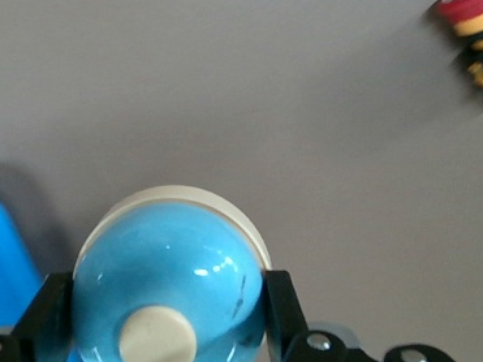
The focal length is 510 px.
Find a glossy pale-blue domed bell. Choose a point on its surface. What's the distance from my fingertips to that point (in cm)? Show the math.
Where the fingertips would meet: at (167, 293), depth ~ 16.4 cm
Glossy pale-blue domed bell: at (169, 318), depth ~ 12.5 cm
Ahead = object depth - fingertip depth = 12.5 - 16.4 = -3.9 cm
Right of the fingertips ~ 0.3 cm
Down from the fingertips ~ -0.8 cm
Total distance = sqrt(ahead**2 + right**2 + down**2) = sqrt((-3.9)**2 + 0.3**2 + (-0.8)**2) = 4.0 cm
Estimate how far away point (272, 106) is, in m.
0.332
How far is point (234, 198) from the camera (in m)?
0.340
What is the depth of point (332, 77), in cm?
32.9
